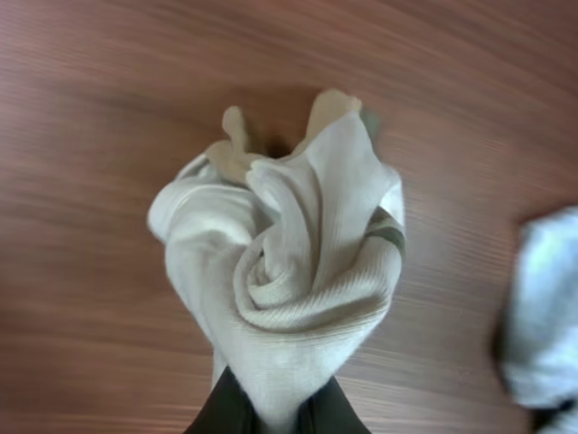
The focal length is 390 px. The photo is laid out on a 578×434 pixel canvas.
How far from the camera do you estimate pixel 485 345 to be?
304 mm

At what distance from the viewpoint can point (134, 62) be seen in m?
0.203

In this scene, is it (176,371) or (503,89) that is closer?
(176,371)

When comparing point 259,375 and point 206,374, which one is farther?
point 206,374

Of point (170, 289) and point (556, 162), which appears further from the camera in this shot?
point (556, 162)

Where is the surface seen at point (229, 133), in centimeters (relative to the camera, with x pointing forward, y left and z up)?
(21.8, 3.3, 4.7)

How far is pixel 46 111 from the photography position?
19.6 centimetres

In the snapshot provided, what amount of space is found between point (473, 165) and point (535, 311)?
0.124 metres

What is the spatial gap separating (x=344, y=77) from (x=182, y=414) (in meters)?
0.233

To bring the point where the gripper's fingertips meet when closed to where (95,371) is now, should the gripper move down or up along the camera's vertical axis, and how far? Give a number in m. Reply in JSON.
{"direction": "down", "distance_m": 0.056}

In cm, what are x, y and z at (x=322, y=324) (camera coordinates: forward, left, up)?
(8.1, -0.7, -2.2)

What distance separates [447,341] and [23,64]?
1.048 feet

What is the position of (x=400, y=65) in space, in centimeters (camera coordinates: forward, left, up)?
(24.4, -7.0, 9.5)

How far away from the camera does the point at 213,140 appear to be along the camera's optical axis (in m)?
0.221

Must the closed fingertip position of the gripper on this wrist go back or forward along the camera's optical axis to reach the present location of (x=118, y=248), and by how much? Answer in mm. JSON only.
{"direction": "forward", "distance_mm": 123}

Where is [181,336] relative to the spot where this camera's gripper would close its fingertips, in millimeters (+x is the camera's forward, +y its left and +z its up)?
(142, 64, -38)

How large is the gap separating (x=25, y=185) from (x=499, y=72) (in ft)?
0.977

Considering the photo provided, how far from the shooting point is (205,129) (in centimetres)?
21.9

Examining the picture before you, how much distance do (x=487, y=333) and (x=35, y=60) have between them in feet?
1.131

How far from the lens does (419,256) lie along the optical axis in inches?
10.75

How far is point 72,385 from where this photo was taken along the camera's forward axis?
224 millimetres

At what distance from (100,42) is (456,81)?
0.216 meters

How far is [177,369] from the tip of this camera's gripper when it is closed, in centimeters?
17.0

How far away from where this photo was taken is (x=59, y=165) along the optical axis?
0.662 ft

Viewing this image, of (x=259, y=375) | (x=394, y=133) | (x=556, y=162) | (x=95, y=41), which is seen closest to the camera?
(x=259, y=375)

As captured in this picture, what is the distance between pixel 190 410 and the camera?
9.72 inches

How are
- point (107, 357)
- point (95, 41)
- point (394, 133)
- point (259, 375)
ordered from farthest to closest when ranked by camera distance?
point (394, 133)
point (107, 357)
point (95, 41)
point (259, 375)
